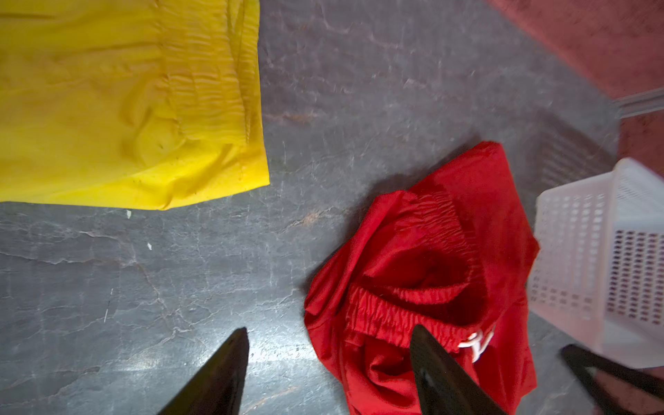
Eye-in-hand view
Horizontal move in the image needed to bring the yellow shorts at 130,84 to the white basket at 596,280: right.
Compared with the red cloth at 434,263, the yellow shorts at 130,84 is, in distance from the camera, closer.
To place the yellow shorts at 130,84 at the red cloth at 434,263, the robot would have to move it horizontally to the right in the image.
